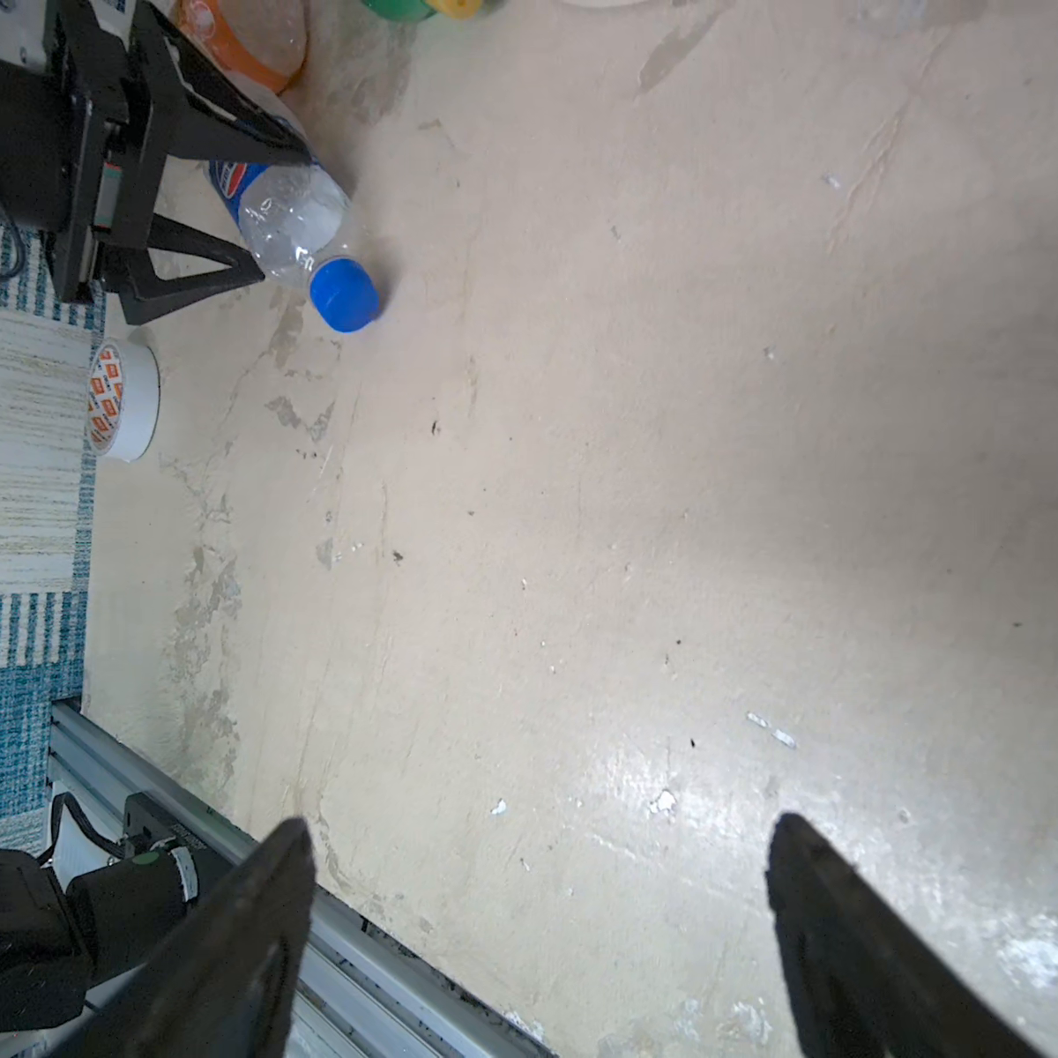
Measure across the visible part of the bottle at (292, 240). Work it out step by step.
Actual size ≈ 5.4 cm
Edge pixels: (257, 260), (348, 210)
Apparent size = √((348 - 257)² + (260 - 210)²) = 104 px
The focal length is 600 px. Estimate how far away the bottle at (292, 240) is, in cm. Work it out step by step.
Distance = focal length · actual size / apparent size = 600 · 5.4 / 104 = 31.2 cm
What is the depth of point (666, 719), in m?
0.218
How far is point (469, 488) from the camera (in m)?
0.279
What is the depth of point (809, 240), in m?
0.194
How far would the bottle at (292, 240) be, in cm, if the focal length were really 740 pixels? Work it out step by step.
Distance = focal length · actual size / apparent size = 740 · 5.4 / 104 = 38.4 cm
